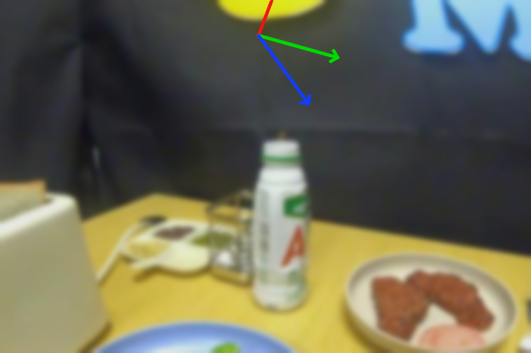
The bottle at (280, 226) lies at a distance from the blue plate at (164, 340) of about 17.1 centimetres.
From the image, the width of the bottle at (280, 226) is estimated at 5.9 centimetres.
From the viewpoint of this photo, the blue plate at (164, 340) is 31.4 centimetres away.
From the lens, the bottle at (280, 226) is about 35.4 centimetres away.
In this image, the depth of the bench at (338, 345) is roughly 32.4 centimetres.
